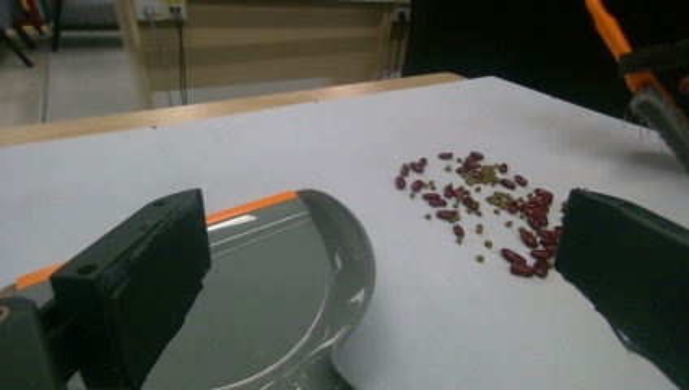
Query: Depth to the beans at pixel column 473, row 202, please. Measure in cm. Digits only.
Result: 29.7
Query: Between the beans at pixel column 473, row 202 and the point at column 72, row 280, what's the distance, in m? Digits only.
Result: 0.286
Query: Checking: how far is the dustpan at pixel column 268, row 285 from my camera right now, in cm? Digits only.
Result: 20.6
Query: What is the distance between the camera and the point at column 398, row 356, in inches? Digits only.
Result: 7.0
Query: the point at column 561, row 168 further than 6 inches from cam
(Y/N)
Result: Y.
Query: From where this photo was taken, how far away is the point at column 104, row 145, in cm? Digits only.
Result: 32.7
